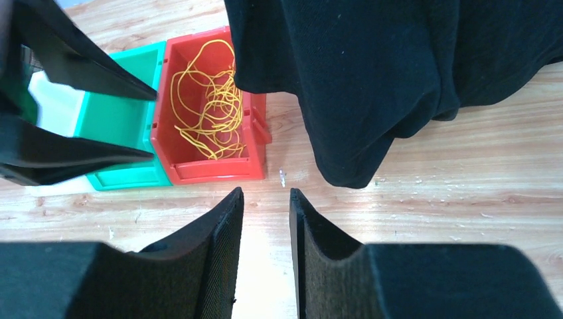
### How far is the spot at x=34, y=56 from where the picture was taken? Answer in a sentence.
It's 182 mm away.

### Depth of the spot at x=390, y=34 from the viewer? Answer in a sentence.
I'd estimate 115 mm.

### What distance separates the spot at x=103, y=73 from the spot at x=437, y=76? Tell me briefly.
Straight line: 211 mm.

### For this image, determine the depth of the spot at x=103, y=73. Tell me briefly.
Roughly 200 mm.

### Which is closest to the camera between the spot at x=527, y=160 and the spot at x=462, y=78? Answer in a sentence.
The spot at x=462, y=78 is closest.

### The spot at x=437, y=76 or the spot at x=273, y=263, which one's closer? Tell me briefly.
Going with the spot at x=437, y=76.

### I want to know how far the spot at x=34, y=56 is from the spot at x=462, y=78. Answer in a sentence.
It comes to 294 mm.

